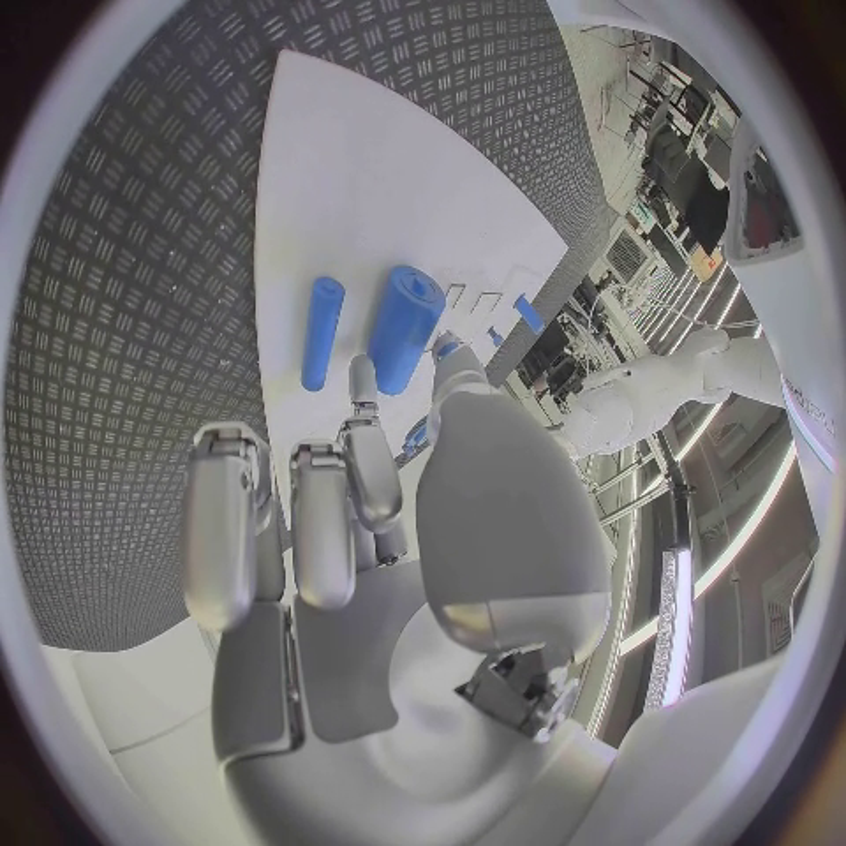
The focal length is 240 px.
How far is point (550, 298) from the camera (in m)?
0.417
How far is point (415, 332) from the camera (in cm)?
12.4
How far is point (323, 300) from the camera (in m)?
0.091
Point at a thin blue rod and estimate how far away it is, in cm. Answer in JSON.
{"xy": [321, 332], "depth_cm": 10.1}
